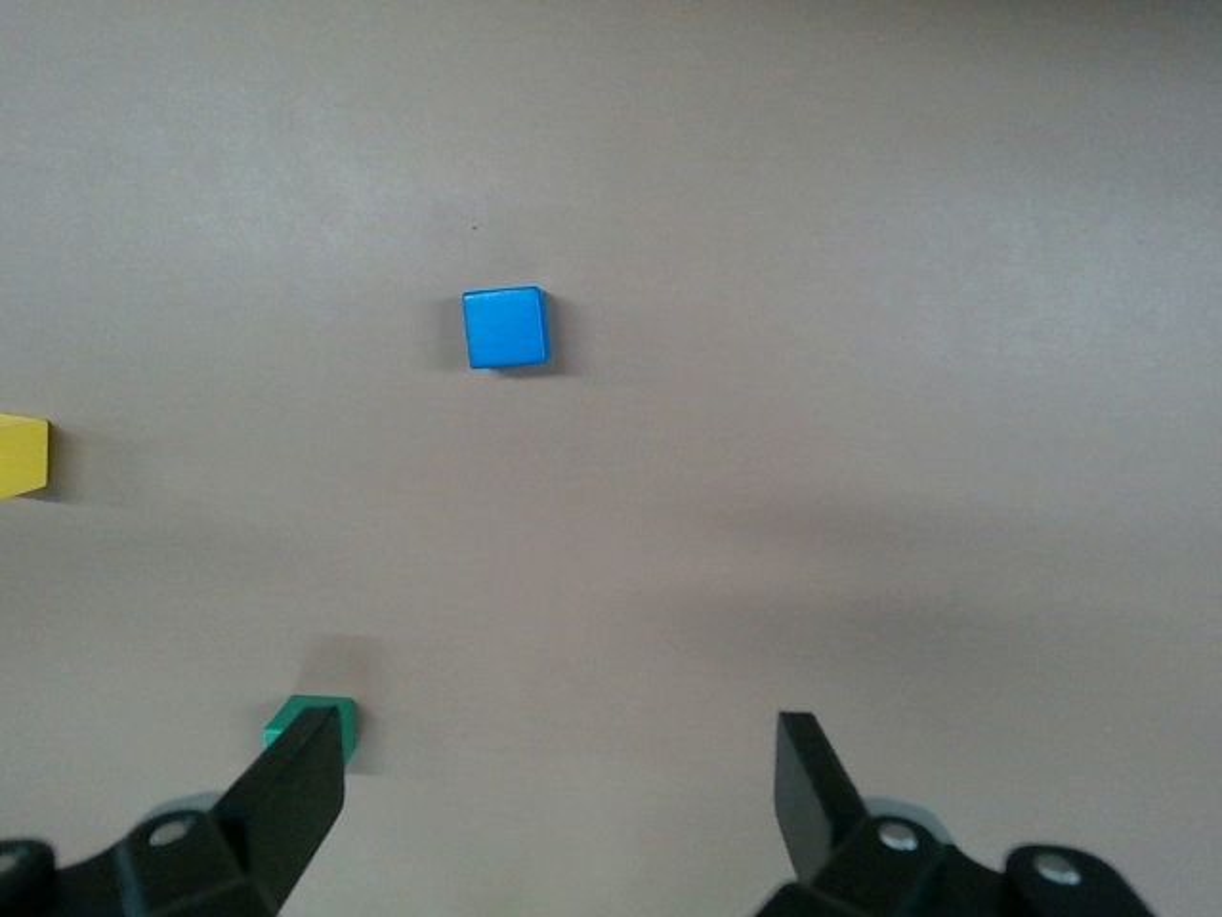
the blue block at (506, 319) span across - 2.0 inches.
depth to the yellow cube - 20.1 inches.
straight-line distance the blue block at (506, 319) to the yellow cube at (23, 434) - 13.9 inches.
